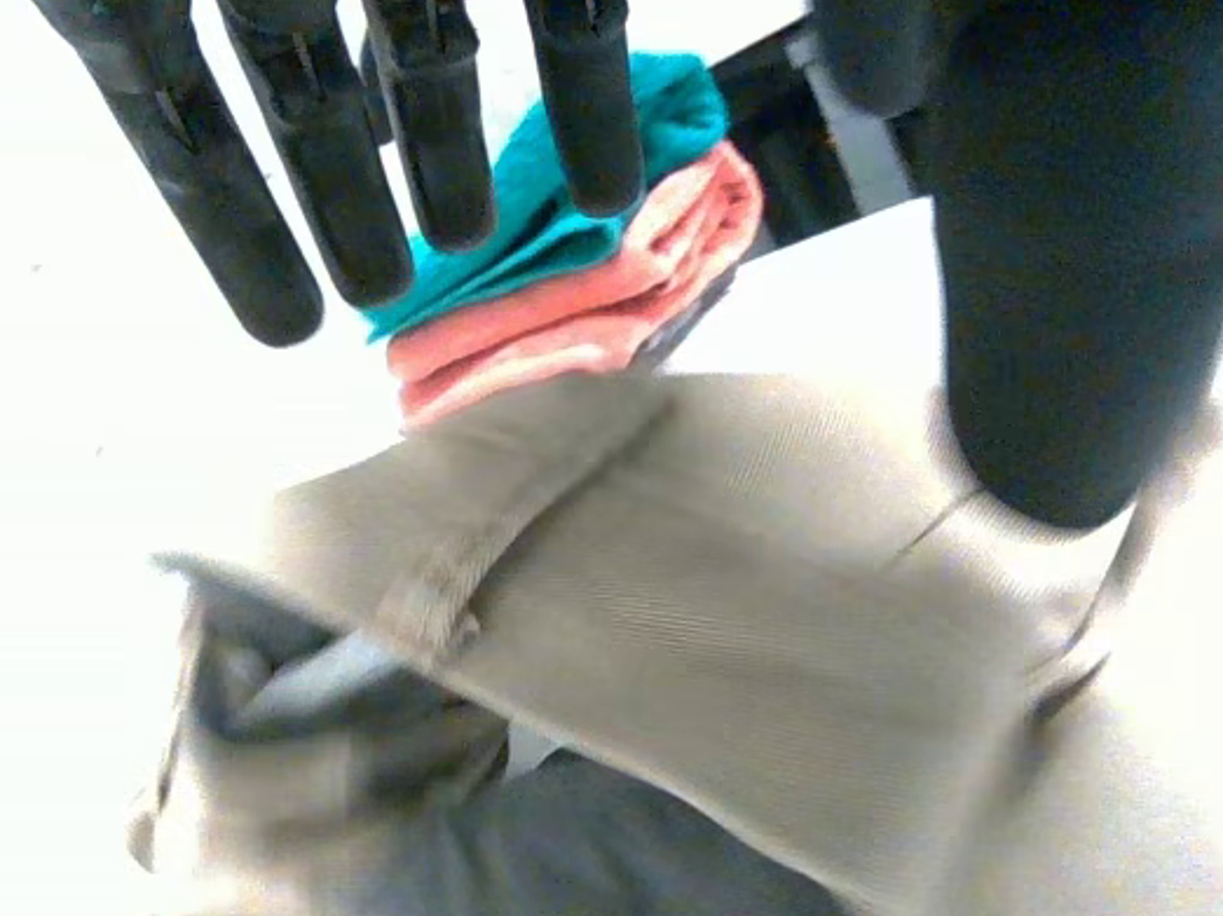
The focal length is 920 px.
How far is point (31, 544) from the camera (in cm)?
64.5
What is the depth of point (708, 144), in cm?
54.1
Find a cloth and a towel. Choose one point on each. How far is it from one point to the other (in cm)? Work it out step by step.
Cloth: pixel (582, 319), depth ≈ 50.6 cm
Towel: pixel (544, 237), depth ≈ 48.5 cm
Offset across the image ≈ 4.5 cm
Depth offset = 50.6 - 48.5 = 2.1 cm
Straight-line distance = √(offset across the image² + depth offset²) = √(4.5² + 2.1²) = 5.0 cm
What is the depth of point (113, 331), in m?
0.73
